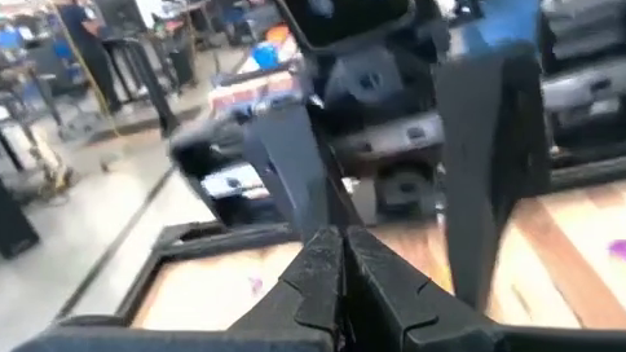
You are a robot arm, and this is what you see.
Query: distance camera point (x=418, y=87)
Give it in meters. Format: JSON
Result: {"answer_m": 0.16}
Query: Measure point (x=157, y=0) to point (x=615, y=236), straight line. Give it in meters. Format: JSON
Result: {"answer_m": 5.44}
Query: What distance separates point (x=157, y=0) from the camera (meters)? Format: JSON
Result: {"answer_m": 4.94}
